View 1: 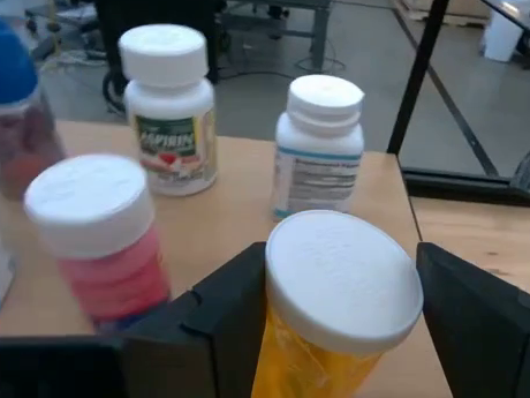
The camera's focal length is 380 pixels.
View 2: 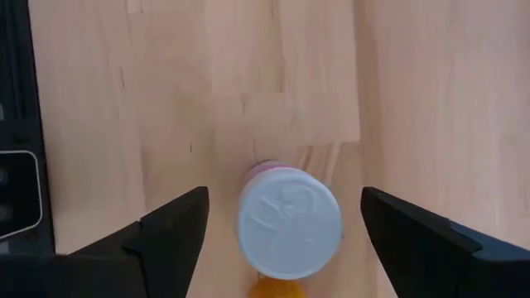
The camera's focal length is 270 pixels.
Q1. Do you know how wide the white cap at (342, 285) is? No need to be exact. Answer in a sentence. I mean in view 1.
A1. That'd be about 4 cm.

